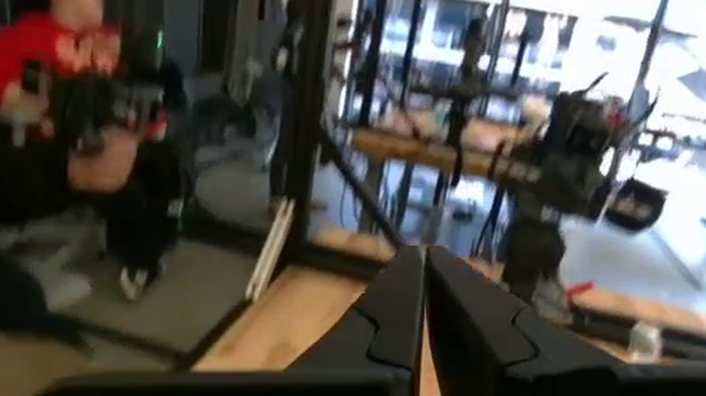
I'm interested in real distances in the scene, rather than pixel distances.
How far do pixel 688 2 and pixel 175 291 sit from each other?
4.574 meters

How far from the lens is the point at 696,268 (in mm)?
2993

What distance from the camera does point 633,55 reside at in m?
3.898

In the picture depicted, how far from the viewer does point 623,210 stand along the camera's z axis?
1.660 ft

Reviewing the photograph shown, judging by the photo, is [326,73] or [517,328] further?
[326,73]

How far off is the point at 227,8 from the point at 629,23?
3204 mm

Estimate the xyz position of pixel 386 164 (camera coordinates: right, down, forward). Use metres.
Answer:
(0.124, -0.122, 1.750)

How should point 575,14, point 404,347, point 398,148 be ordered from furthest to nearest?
point 575,14 → point 398,148 → point 404,347

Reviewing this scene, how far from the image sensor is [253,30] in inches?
144.02

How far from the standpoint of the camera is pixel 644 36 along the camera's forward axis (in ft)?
12.540

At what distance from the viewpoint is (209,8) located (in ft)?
11.239

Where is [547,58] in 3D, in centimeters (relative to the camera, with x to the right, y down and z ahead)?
(162.3, -116.2, 390.4)

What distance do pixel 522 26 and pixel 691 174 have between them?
6.429 feet

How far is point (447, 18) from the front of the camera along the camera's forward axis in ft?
11.863

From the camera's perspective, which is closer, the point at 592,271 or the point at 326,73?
the point at 326,73

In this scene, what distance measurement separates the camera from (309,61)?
2.240ft

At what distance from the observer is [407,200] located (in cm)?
303.1

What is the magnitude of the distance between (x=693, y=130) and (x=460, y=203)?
2360 mm

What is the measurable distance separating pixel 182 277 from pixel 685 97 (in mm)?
4558

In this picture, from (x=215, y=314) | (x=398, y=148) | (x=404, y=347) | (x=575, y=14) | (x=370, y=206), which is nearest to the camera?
(x=404, y=347)

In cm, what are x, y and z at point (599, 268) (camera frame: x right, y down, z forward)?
(148.2, 42.5, 281.3)

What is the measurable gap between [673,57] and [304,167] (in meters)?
4.336

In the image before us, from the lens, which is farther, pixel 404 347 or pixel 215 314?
pixel 215 314
